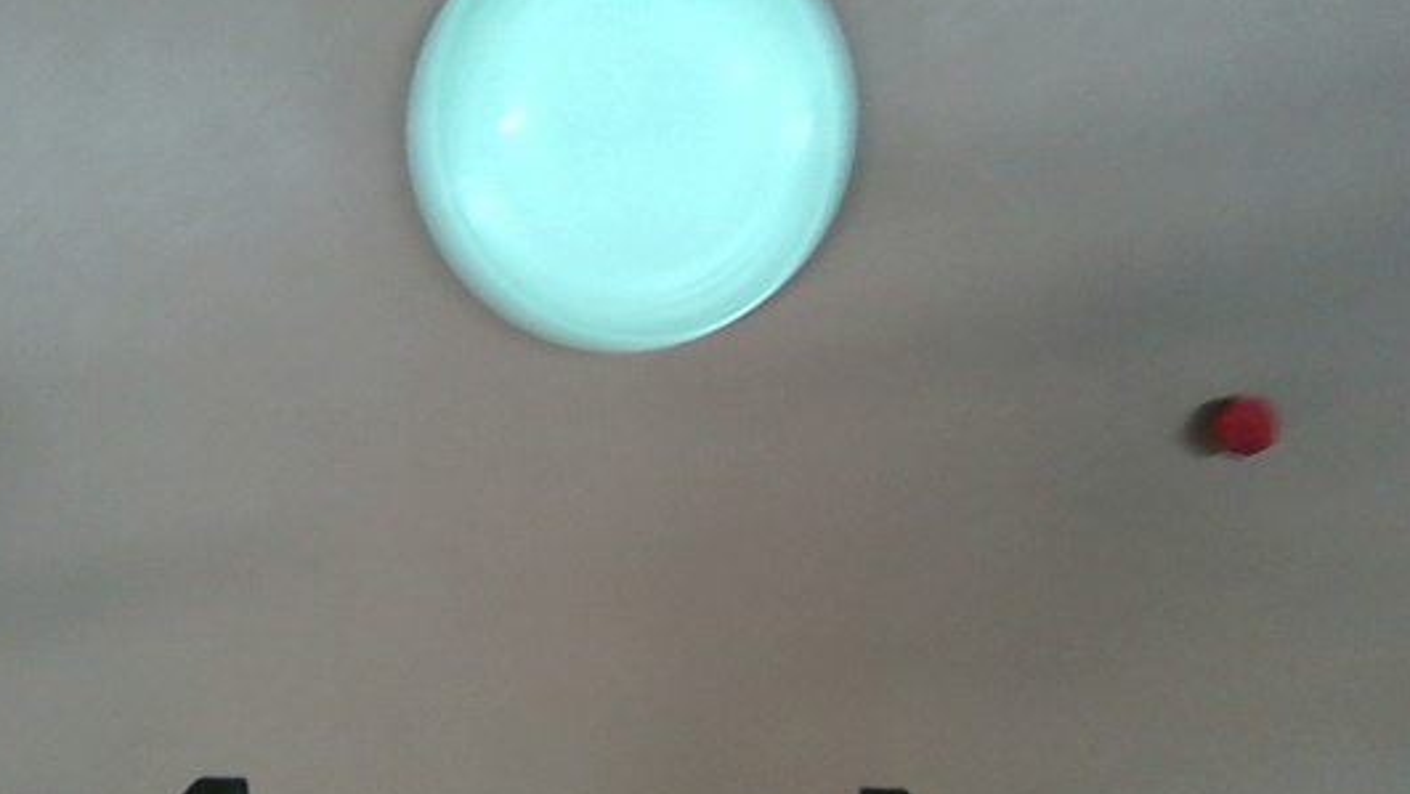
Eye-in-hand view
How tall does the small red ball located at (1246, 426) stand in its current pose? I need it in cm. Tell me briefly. I'd say 2.1 cm.
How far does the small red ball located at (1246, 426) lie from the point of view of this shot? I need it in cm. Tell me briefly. I'd say 53.6 cm.
